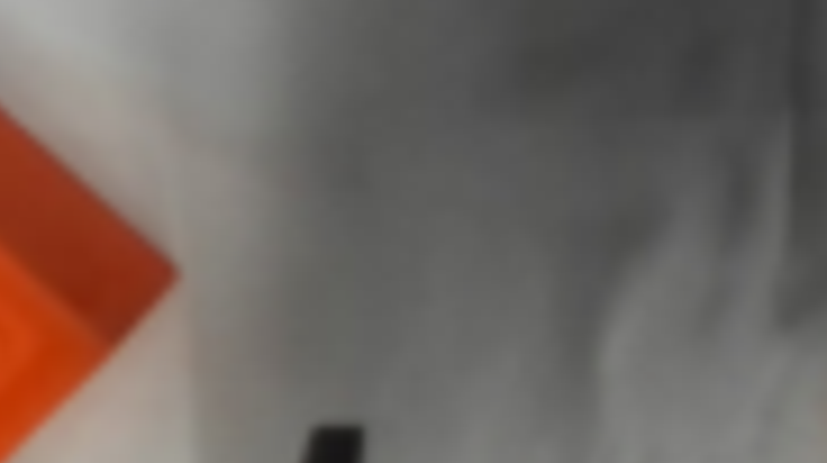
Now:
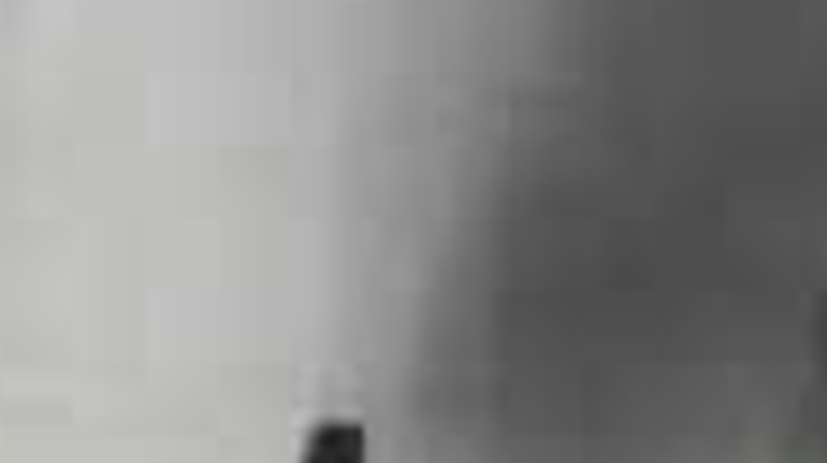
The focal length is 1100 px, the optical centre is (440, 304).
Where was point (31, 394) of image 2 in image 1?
[313, 131]
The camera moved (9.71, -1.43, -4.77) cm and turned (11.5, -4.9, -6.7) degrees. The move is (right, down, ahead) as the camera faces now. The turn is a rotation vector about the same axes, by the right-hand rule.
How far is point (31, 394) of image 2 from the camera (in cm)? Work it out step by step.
Same point in image 1: (313, 131)
Lens distortion: small
With the camera's turn undone = (313, 131) rotated by (-11.5, 4.9, 6.7) degrees = (417, 345)
Shift in x = 417 - 31 = 386 px
Pixels from centre = 417 - 440 = -23 px
Depth = (focal length * move right - pixels from centre * move ahead) / shift = (1100 * 9.71 - (-23) * (-4.77)) / 386 = (10681 - 109.71) / 386 = 10571.29 / 386 = 27.4 cm
